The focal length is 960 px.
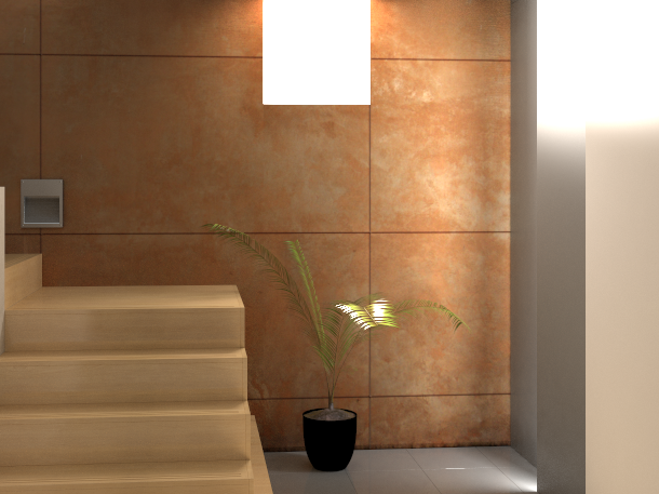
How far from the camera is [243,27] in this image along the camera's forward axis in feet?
17.1

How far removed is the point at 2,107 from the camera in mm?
5064

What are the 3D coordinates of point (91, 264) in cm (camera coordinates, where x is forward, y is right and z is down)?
(518, -130, 9)

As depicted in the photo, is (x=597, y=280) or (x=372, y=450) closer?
(x=597, y=280)

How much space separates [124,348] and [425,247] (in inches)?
75.5

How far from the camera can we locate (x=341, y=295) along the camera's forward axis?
5376 mm

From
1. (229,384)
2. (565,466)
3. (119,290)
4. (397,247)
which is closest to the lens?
(229,384)

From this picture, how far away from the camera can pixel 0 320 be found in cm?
408

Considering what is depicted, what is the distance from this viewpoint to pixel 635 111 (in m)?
3.40

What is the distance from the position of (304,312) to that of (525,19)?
197 centimetres

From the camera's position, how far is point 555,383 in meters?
4.54

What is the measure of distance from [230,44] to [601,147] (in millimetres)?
2307

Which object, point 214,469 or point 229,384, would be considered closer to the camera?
point 214,469

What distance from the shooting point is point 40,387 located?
13.0ft

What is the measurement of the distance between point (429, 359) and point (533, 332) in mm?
636

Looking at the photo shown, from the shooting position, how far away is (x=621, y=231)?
3538 millimetres

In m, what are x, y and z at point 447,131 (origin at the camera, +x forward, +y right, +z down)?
(5.40, 0.67, -0.65)

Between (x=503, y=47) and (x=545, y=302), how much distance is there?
161 centimetres

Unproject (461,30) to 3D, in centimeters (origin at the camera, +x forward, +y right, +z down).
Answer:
(538, 75, -122)

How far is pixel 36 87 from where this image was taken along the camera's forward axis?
5080mm

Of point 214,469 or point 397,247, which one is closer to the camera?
point 214,469

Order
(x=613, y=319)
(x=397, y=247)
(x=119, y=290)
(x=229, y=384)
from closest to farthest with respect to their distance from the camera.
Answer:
(x=613, y=319) < (x=229, y=384) < (x=119, y=290) < (x=397, y=247)

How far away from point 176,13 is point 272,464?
2483mm
